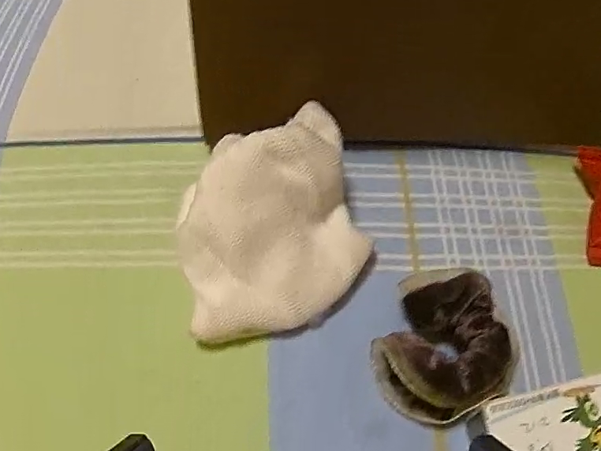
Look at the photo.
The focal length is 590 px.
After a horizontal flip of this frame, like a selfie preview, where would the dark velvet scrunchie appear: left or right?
Left.
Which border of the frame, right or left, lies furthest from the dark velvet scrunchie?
Left.
